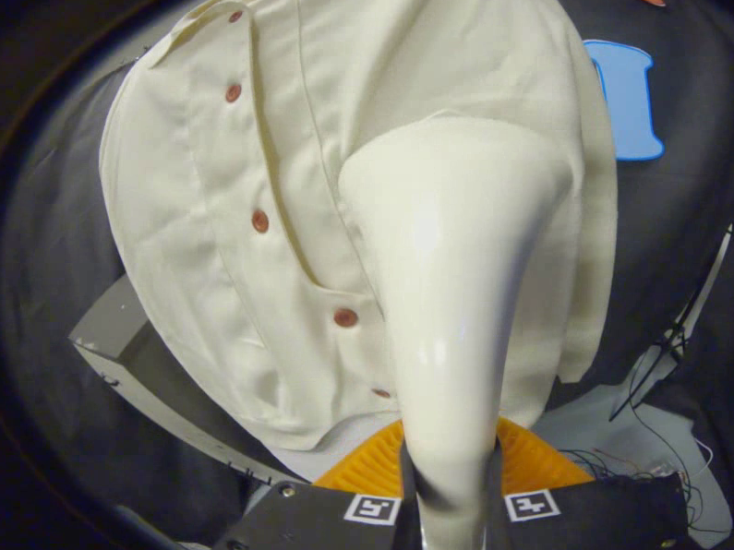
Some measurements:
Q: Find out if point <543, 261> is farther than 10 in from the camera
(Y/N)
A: N.
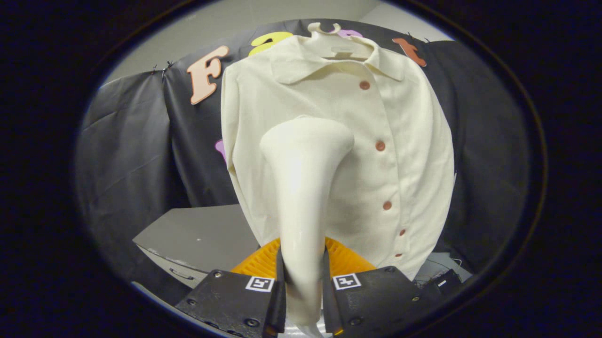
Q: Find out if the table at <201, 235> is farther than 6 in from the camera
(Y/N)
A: Y.
